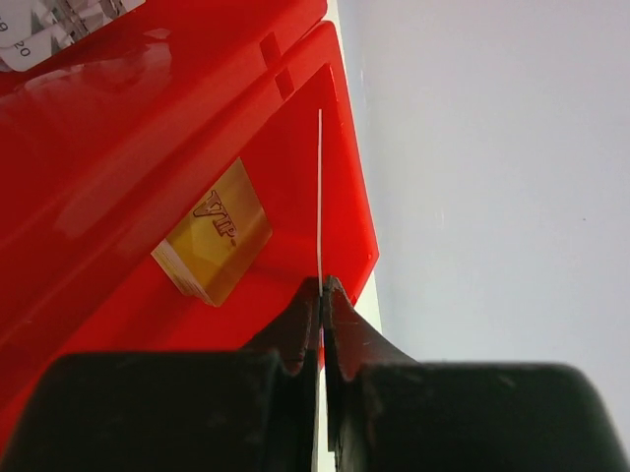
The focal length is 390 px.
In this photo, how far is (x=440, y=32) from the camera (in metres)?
0.270

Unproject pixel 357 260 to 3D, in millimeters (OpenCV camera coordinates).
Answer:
(19, 12, 196)

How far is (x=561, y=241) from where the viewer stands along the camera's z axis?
32.5 centimetres

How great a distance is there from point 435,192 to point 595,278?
0.156 metres

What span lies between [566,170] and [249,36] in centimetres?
27.8

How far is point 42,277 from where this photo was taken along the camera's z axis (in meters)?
0.064

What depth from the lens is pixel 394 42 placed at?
0.951ft

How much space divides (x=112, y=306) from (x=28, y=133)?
9.8 centimetres

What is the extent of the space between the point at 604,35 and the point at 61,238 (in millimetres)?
294

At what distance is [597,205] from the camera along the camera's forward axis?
29.1 cm

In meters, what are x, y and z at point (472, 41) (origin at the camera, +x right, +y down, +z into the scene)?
(0.106, -0.135, 0.263)

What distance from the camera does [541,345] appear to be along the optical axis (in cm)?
41.5

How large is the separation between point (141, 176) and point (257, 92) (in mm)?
41

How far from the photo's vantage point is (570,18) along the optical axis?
0.230 metres

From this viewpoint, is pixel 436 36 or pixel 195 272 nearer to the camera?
pixel 195 272

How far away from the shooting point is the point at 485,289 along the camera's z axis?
404 mm

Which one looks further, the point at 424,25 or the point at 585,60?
the point at 424,25

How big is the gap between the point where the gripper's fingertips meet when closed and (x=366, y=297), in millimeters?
304

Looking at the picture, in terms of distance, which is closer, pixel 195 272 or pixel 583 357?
pixel 195 272

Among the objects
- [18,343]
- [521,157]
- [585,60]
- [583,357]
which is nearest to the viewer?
[18,343]

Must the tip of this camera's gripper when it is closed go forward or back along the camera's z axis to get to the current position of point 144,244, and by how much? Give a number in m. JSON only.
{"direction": "back", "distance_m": 0.070}

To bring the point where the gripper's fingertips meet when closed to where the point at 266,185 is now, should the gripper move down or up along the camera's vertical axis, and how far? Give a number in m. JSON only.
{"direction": "up", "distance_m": 0.045}

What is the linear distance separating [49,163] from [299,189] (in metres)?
0.121

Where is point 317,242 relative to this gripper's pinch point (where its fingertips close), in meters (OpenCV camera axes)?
(-0.002, -0.016, 0.049)

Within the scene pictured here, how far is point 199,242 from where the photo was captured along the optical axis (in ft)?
0.537

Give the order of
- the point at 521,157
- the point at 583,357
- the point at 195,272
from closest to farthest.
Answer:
the point at 195,272
the point at 521,157
the point at 583,357

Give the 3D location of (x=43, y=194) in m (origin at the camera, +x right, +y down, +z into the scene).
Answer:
(-0.046, -0.007, 0.064)
